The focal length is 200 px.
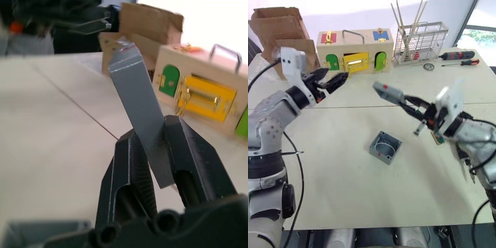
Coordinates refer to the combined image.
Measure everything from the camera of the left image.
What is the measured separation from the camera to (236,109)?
0.367 metres

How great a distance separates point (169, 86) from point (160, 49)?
81 mm

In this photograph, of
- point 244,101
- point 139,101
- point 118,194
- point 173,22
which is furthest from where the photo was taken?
point 173,22

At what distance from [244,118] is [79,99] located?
0.320 metres

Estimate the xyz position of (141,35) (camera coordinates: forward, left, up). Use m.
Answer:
(0.550, -0.048, 0.245)

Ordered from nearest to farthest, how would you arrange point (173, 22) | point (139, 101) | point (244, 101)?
1. point (139, 101)
2. point (244, 101)
3. point (173, 22)

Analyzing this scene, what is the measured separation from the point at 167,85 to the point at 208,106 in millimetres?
99

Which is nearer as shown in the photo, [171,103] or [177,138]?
[177,138]

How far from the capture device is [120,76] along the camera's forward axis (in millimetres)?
89

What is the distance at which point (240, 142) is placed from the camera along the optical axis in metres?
0.382

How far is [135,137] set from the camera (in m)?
0.094

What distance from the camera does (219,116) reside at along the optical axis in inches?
15.16

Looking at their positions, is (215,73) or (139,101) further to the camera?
(215,73)

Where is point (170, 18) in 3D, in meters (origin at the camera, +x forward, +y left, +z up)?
(0.529, -0.125, 0.284)

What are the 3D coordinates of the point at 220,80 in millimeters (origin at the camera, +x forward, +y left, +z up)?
(370, -182, 82)

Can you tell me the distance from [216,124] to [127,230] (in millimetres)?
386

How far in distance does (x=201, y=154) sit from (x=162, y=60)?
393mm

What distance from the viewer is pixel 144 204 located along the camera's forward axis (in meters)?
0.070

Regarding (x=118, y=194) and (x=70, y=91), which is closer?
(x=118, y=194)

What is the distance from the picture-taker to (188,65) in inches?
15.70

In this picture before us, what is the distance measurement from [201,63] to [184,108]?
9.5 centimetres

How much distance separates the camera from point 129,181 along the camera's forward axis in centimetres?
6.7

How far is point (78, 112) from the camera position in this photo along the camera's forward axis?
37.0cm
